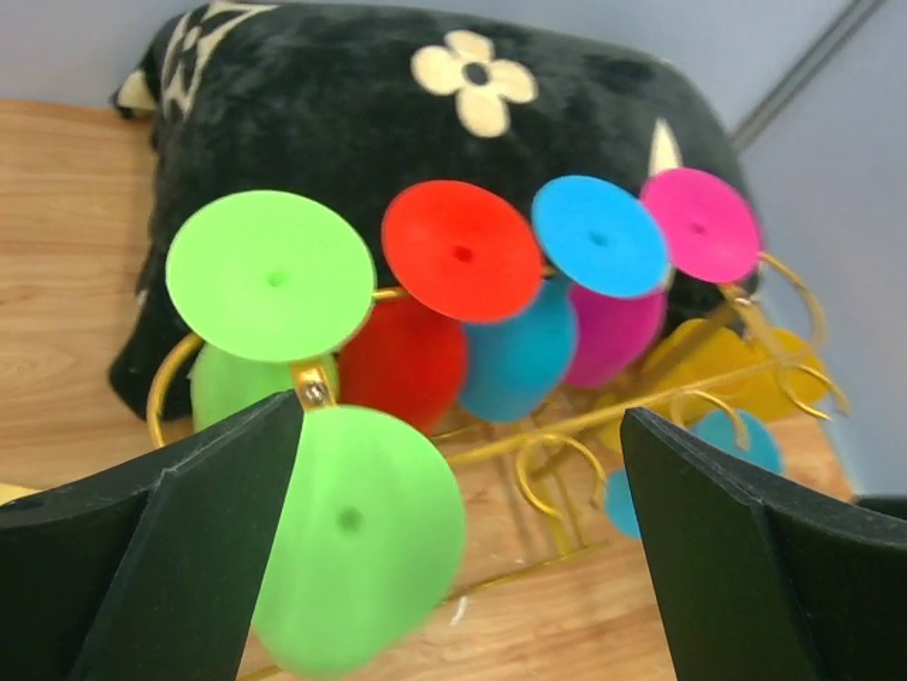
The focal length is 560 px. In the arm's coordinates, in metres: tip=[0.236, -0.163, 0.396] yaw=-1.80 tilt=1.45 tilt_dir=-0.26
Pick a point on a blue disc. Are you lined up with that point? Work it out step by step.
Blue disc: pixel (597, 233)
Where the gripper would land if it went straight down: (422, 465)
Gap right in the picture ≈ 0.084 m
Gap up in the picture ≈ 0.137 m
Picture right, in the arm's axes = (cos(yaw), sin(yaw)) = (cos(-1.80), sin(-1.80)) = (-0.227, -0.974)
Picture up, in the arm's axes = (-sin(yaw), cos(yaw)) = (0.974, -0.227)
Move = gap right · picture right + gap up · picture up = 0.084 · (-0.227, -0.974) + 0.137 · (0.974, -0.227) = (0.114, -0.113) m
Goal = tip + move = (0.236, -0.163) + (0.114, -0.113) = (0.350, -0.276) m
Length of the move = √(0.114² + (-0.113)²) = 0.161 m
Lined up (within 0.02 m)? 0.161 ≥ 0.02, so no
